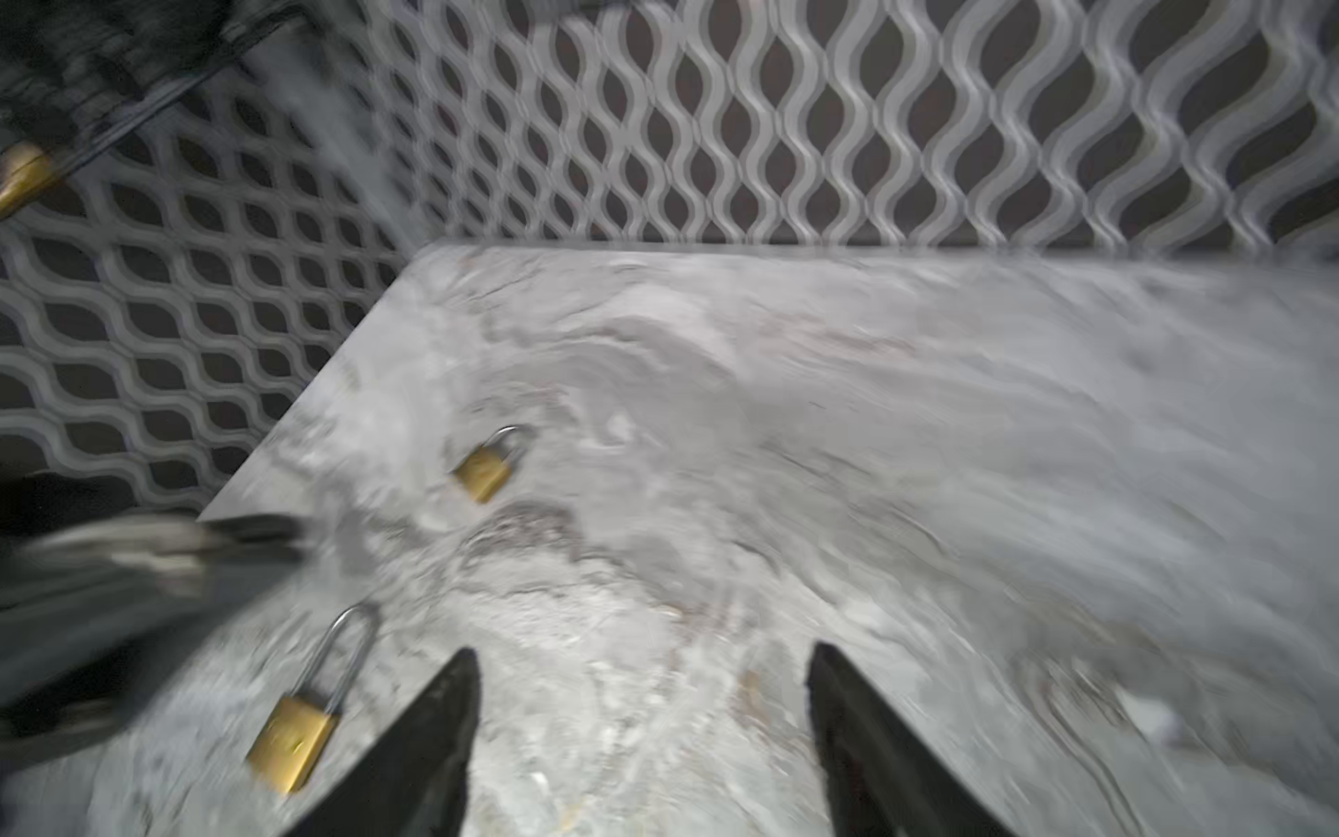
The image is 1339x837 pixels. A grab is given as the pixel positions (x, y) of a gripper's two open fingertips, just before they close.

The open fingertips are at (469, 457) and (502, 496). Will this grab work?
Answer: Yes

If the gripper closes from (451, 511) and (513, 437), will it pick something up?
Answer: Yes

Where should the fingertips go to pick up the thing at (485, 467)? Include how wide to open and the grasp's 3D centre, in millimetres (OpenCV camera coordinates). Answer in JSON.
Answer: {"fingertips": [[448, 499], [524, 453]], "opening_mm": 80, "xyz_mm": [-148, 61, 437]}

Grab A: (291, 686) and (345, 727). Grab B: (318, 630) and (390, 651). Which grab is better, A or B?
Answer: A

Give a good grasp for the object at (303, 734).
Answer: [[256, 799], [331, 679]]

